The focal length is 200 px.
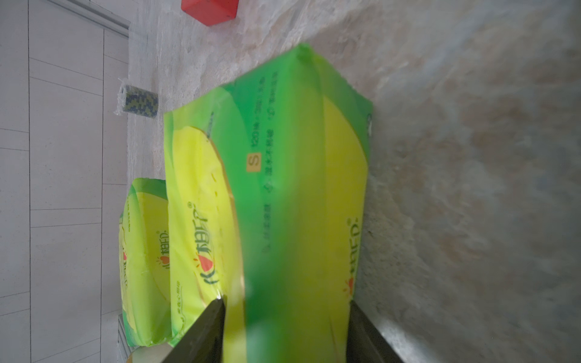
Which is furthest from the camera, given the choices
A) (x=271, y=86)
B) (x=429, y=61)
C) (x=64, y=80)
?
(x=64, y=80)

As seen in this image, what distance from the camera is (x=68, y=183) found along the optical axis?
20.11 inches

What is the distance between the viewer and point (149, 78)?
1.303ft

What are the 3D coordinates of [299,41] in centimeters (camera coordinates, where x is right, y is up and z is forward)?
(1.2, 9.4, 13.7)

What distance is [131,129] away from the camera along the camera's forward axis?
50.8cm

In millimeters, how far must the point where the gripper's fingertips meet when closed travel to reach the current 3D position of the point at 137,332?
144

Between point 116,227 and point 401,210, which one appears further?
point 116,227

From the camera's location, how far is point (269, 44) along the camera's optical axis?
0.521 ft

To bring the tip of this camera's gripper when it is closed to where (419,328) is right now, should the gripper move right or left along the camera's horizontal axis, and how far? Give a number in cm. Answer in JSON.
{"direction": "right", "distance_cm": 6.0}

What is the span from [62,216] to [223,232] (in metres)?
0.675

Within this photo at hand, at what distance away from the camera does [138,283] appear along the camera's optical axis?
6.54 inches

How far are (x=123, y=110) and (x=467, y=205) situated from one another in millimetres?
444

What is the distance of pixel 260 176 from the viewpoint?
66mm

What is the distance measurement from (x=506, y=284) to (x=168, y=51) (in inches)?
16.87

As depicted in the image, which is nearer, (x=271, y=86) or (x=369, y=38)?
(x=271, y=86)

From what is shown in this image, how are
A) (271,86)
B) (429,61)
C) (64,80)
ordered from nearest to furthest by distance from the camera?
1. (271,86)
2. (429,61)
3. (64,80)

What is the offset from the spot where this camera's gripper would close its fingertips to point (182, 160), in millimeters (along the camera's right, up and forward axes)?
(-51, 66, 9)

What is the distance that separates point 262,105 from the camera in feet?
0.221

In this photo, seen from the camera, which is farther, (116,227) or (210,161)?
(116,227)

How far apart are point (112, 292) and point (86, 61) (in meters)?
0.577

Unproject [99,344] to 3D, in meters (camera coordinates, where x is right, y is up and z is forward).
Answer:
(-0.493, -0.387, 0.551)

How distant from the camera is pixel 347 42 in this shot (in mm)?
113

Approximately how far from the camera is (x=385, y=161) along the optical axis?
3.89 inches

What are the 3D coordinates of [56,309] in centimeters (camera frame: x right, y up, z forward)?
(-55.2, -27.0, 49.8)

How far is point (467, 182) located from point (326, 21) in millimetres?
112

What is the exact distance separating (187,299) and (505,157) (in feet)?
0.473

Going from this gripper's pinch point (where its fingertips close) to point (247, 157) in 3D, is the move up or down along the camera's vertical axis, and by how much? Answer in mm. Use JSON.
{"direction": "up", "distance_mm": 62}
